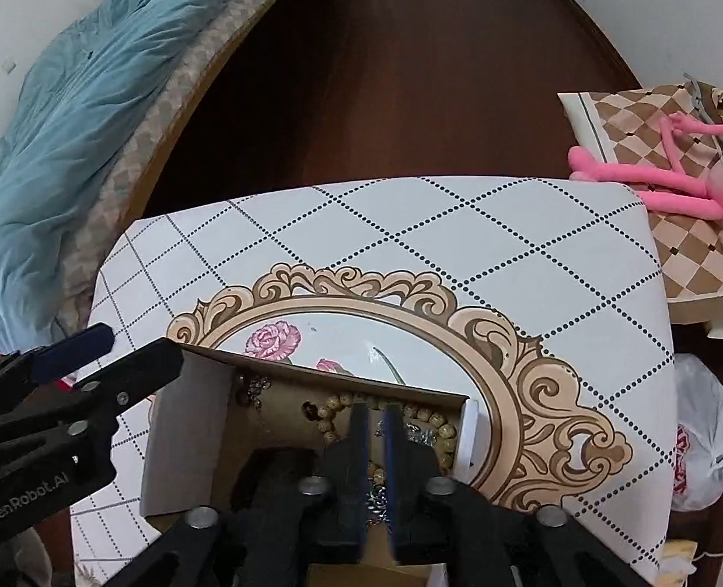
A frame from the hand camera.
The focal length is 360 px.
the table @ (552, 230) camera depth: 229 mm
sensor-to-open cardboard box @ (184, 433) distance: 202 mm
